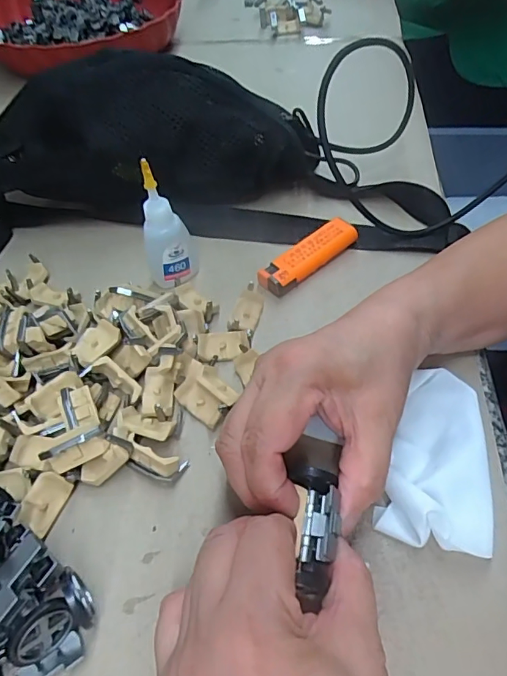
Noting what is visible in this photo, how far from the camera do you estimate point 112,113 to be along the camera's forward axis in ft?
1.079

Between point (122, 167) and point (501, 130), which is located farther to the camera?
point (501, 130)

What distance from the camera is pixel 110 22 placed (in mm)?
562

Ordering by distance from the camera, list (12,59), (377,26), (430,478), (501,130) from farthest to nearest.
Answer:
(501,130) > (377,26) > (12,59) > (430,478)

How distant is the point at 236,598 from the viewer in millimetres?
149

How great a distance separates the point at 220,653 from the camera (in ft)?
0.455

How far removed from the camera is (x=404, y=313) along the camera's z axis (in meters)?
0.237

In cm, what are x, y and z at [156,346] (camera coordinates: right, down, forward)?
(-5.8, 0.5, 28.6)

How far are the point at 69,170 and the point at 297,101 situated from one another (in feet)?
1.196

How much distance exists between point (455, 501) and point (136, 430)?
166mm

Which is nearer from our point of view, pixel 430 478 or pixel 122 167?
pixel 430 478

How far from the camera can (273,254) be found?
1.182 feet

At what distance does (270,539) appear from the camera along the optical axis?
6.53 inches

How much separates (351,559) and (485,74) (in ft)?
2.763

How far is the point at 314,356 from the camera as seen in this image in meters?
0.203

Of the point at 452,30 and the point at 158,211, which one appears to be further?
the point at 452,30

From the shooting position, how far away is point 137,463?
0.824ft

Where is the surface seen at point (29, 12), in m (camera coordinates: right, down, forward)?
(-0.289, -0.420, 0.630)

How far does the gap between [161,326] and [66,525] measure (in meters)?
0.125

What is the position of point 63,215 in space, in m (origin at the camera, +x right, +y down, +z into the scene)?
(-0.155, -0.100, 0.395)

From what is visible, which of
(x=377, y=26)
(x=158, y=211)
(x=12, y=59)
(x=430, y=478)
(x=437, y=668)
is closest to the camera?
(x=437, y=668)

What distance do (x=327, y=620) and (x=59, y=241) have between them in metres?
0.329

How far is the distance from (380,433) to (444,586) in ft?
0.248
